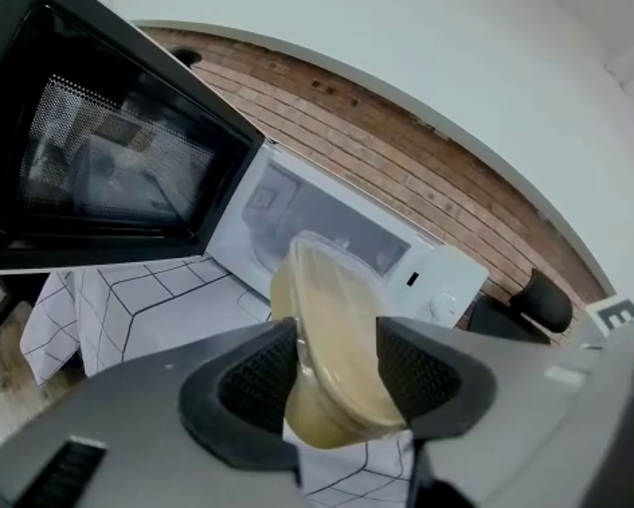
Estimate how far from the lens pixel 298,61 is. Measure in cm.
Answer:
Approximately 65cm.
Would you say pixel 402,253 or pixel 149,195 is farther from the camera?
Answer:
Pixel 402,253.
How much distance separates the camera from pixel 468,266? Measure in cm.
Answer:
Approximately 26cm.
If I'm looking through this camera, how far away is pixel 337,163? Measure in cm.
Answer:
Approximately 71cm.
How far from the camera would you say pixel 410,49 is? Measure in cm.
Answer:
Approximately 46cm.
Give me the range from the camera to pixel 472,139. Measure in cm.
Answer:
Approximately 51cm.
